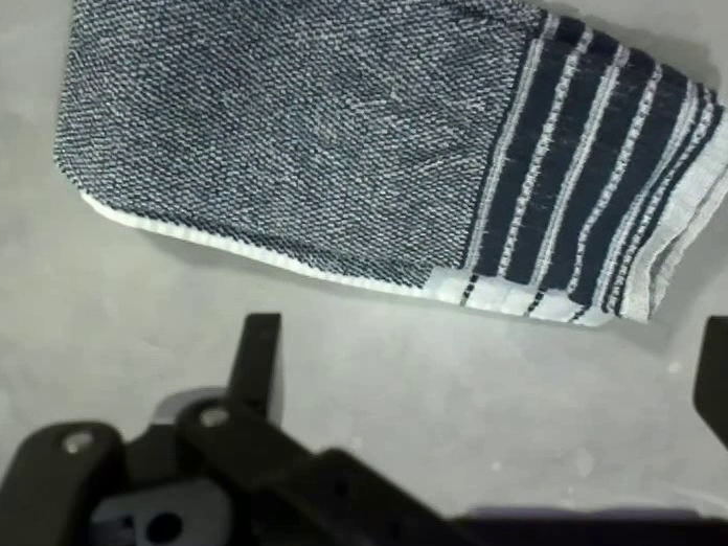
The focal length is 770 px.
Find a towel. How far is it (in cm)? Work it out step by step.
Position in the image: (344, 118)
Endpoints: (69, 43), (713, 209)
Span in the image = √((713 − 69)² + (209 − 43)²) = 665 px
True span ≈ 33.1 cm
Depth = focal length × true span / span in the image = 770 × 33.1 / 665 = 38.3 cm
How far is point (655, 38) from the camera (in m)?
0.40
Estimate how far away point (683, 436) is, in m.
0.50
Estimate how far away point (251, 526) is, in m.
0.10
